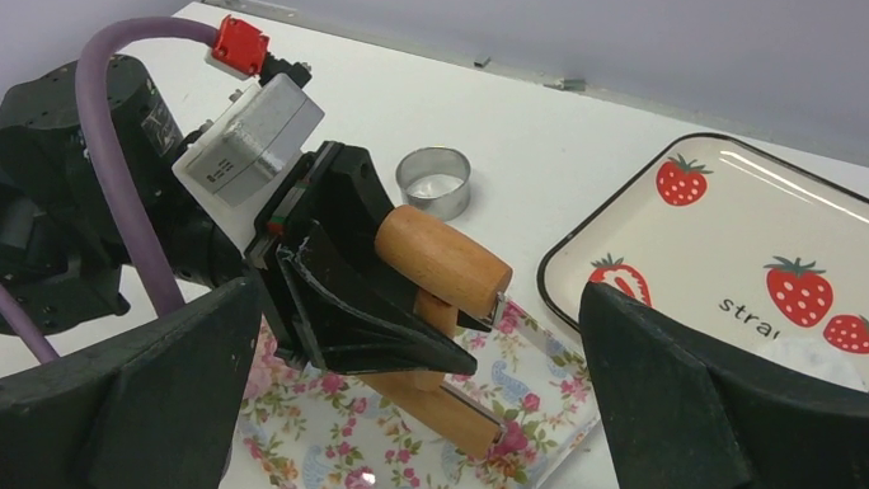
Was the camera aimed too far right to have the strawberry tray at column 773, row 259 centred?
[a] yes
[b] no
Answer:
b
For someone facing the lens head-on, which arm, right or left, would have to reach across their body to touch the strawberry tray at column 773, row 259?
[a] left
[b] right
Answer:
b
